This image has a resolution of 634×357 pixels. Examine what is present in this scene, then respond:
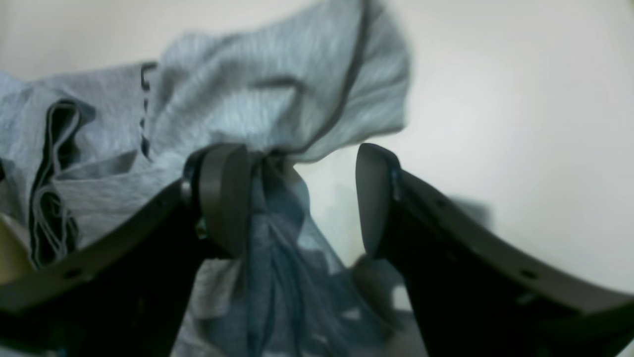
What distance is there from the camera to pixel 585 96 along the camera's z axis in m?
0.10

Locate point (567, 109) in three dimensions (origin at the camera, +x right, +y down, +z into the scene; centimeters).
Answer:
(9.2, -2.5, 9.8)

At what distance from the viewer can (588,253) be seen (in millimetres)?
97

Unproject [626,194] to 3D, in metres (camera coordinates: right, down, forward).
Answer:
(0.108, 0.005, 0.092)

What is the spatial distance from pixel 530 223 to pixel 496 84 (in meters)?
0.06

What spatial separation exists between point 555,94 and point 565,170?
0.03m

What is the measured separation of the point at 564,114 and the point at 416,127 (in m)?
0.05

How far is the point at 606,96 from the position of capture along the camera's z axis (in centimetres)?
9.3

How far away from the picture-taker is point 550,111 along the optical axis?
0.329ft

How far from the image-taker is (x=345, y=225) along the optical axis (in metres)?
0.13

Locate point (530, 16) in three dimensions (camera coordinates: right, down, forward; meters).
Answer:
(0.080, -0.061, 0.101)

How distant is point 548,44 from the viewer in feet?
0.33

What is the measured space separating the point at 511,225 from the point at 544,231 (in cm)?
1.1

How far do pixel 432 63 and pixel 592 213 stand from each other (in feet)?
0.27

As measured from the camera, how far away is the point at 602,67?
0.09 meters

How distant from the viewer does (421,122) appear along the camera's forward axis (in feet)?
0.39

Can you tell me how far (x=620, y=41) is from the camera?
0.297 ft

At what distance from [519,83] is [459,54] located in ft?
0.08
